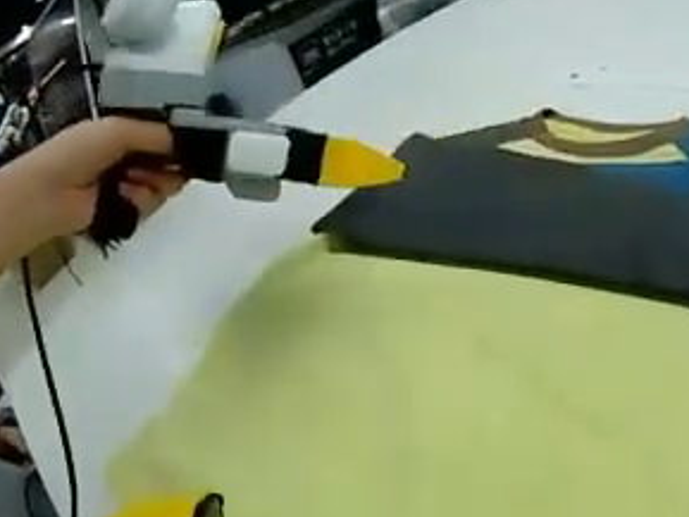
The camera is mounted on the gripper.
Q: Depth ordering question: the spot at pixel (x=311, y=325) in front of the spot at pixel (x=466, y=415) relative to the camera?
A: No
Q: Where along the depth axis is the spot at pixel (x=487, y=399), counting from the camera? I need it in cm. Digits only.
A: 21.8
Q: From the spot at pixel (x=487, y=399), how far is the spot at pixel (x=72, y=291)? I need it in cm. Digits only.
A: 57.3
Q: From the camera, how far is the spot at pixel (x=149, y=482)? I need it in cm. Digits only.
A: 27.5
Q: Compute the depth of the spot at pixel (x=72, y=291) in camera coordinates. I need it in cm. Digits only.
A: 59.6
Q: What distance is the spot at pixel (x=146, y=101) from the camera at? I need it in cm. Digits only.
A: 25.5
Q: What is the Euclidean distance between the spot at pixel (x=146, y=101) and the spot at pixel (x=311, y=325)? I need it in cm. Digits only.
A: 16.8
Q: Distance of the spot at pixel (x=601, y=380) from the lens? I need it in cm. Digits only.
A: 19.6
